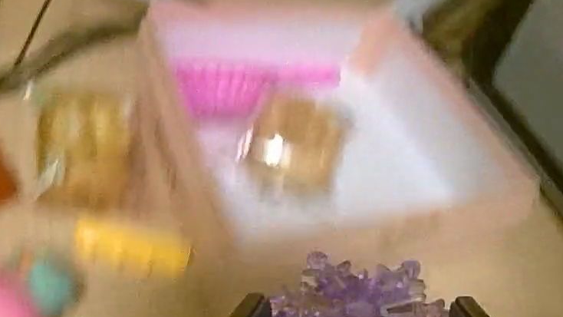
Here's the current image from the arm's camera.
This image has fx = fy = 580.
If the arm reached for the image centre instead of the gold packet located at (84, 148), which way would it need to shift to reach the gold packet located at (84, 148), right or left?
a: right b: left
b
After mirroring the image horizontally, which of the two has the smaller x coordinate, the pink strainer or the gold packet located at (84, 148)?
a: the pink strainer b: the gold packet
a
